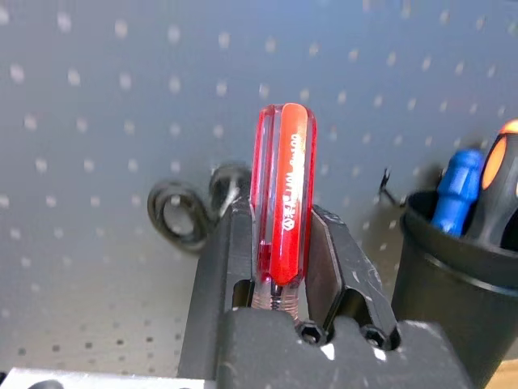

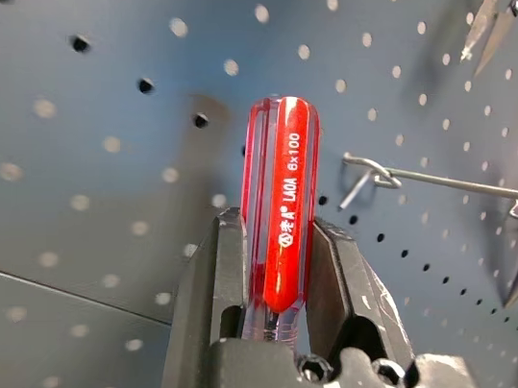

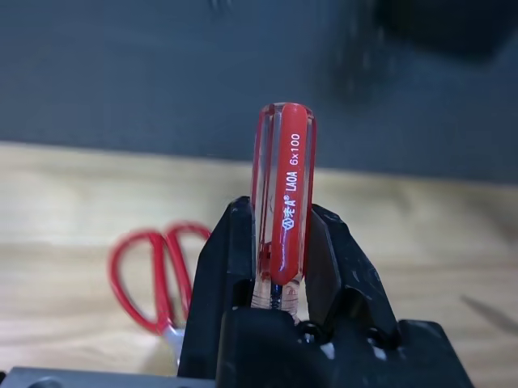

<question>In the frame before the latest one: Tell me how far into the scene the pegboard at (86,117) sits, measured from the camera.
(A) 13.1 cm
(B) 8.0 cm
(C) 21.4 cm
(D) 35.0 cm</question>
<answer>(A)</answer>
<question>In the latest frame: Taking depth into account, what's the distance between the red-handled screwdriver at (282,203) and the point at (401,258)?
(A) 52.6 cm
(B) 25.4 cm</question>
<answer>(B)</answer>
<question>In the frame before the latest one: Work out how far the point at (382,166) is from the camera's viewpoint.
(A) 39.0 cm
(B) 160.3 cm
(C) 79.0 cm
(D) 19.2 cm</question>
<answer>(D)</answer>
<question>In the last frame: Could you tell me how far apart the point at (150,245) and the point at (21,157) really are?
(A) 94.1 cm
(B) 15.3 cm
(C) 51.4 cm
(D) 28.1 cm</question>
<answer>(B)</answer>
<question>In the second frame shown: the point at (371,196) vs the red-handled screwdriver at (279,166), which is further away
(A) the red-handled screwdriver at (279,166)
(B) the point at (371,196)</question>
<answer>(B)</answer>
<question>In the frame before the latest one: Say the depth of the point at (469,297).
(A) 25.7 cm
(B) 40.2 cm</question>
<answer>(A)</answer>
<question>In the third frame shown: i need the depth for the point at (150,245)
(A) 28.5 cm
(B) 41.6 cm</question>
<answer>(A)</answer>
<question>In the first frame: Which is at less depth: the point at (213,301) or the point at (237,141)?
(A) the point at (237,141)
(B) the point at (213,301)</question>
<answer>(B)</answer>
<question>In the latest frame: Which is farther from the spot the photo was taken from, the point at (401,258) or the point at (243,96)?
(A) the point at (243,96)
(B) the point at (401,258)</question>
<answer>(B)</answer>
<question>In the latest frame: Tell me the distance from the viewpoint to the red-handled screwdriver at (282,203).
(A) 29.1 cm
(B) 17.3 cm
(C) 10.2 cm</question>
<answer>(C)</answer>
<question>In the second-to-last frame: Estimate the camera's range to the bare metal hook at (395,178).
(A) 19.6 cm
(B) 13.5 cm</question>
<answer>(A)</answer>
